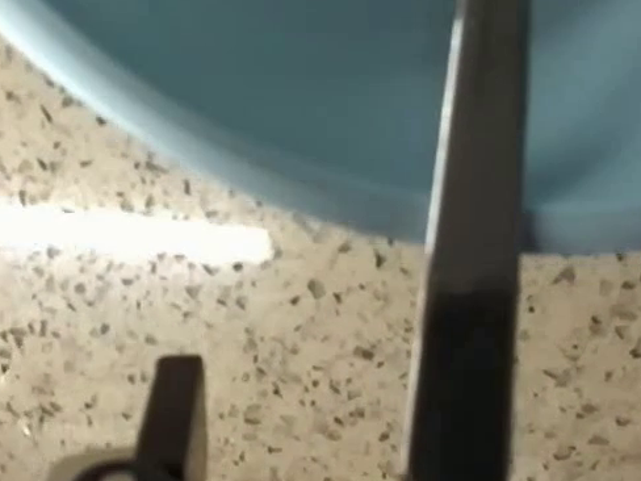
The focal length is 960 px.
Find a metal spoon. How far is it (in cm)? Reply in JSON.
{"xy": [484, 150], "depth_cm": 12.1}
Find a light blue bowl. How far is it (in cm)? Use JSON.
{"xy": [234, 21], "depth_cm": 14.4}
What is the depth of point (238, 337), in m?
0.23
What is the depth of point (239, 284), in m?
0.22
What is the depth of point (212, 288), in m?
0.22
